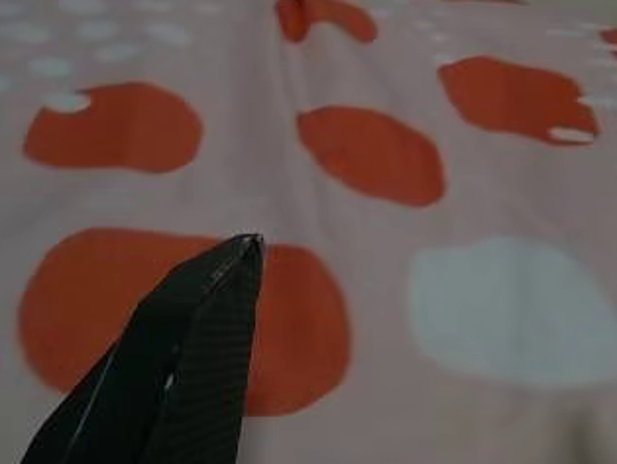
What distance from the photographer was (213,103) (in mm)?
266

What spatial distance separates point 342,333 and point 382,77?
0.102 m

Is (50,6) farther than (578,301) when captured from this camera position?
Yes

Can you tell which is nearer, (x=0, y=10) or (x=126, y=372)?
(x=126, y=372)

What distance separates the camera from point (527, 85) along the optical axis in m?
0.276

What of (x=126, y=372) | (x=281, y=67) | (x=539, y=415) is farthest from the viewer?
(x=281, y=67)

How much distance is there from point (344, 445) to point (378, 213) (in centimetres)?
6.7

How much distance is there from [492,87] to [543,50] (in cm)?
4.8

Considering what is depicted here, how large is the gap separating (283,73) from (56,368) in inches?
4.96

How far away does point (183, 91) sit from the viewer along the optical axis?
0.878 ft

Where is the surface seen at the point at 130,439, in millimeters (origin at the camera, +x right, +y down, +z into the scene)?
(-15, 18, 75)

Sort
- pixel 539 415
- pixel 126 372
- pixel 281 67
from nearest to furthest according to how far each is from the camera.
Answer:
pixel 126 372
pixel 539 415
pixel 281 67

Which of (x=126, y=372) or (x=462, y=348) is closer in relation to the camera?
(x=126, y=372)

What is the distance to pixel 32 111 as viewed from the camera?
0.859 ft

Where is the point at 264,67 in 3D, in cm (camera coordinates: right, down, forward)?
(-1.5, -5.7, 27.8)

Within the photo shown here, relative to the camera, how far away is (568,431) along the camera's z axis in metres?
0.195

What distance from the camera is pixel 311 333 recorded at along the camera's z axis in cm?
20.7

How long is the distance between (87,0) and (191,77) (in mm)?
63

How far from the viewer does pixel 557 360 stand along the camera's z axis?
20.5 centimetres

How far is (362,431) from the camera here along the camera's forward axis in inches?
7.62

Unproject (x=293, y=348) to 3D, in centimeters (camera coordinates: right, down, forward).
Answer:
(-0.3, 2.9, 20.3)

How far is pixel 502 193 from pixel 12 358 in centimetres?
13.9

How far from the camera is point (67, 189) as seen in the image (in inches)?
9.27
